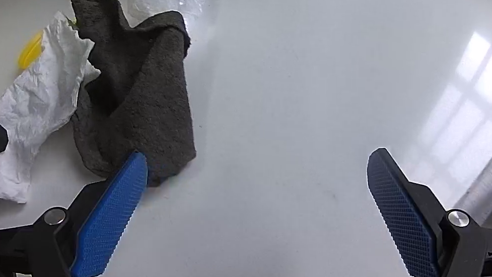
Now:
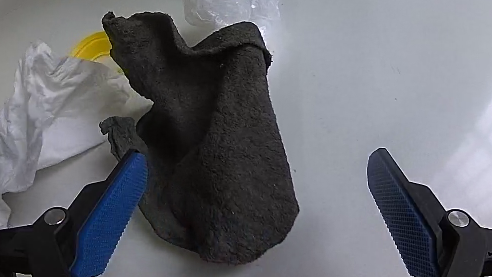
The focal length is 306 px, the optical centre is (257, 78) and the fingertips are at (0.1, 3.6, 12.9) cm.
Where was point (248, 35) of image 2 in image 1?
[173, 20]
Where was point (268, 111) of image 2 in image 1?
[180, 77]
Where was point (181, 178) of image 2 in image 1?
[110, 123]
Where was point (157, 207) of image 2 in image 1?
[88, 145]
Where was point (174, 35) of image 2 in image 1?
[120, 15]
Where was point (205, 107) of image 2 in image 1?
[134, 71]
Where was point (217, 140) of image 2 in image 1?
[138, 91]
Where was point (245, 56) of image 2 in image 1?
[168, 35]
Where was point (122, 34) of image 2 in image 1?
[82, 10]
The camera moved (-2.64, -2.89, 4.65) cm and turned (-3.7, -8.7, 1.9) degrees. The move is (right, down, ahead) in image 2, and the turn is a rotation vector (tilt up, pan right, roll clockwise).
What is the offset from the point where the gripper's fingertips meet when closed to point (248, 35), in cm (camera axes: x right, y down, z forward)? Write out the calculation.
Match in image 1: (173, 20)
Lens distortion: too large to triangulate
Depth ≈ 15.6 cm
Right of the camera = (x - centre x) · depth / focal length = (248 - 257) · 15.6 / 306 = -0.5 cm
Down from the camera = (y - centre y) · depth / focal length = (35 - 78) · 15.6 / 306 = -2.2 cm
Offset = (right, down, depth) - fingertips = (-0.5, -2.2, 15.6) - (0.1, 3.6, 12.9) = (-0.6, -5.8, 2.7) cm
Between the fingers? no
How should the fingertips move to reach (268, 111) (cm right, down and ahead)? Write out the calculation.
Match in image 1: (180, 77)
Lens distortion: small
With the camera's turn undone = (180, 77) rotated by (3.7, 8.7, -1.9) degrees = (228, 59)
Shift in y = 59 - 111 = -52 px
Pixels from centre = 59 - 78 = -19 px
Depth = (focal length · move down - pixels from centre · move ahead) / shift = (306 · (-2.89) - (-19) · 4.65) / (-52) = (-884.34 - (-88.35)) / (-52) = -795.99 / (-52) = 15.3 cm
Right of the camera = (x - centre x) · depth / focal length = (268 - 257) · 15.3 / 306 = 0.6 cm
Down from the camera = (y - centre y) · depth / focal length = (111 - 78) · 15.3 / 306 = 1.7 cm
Offset = (right, down, depth) - fingertips = (0.6, 1.7, 15.3) - (0.1, 3.6, 12.9) = (0.5, -1.9, 2.4) cm
Between the fingers? no
